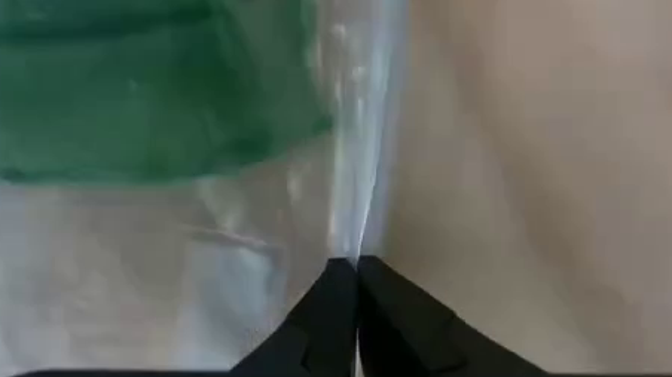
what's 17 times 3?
17 times 3 is 51.
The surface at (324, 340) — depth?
66 millimeters.
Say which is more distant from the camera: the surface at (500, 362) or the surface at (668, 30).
The surface at (668, 30).
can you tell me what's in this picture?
a blurry close-up of a black gripper at the edge of a clear plastic bag or sheet, with something green at the upper left and a plain beige surface on the right.
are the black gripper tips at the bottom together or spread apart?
together at the tips
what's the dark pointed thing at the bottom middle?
the gripper's fingers
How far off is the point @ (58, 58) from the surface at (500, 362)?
120 millimeters.
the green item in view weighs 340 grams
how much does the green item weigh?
340 grams
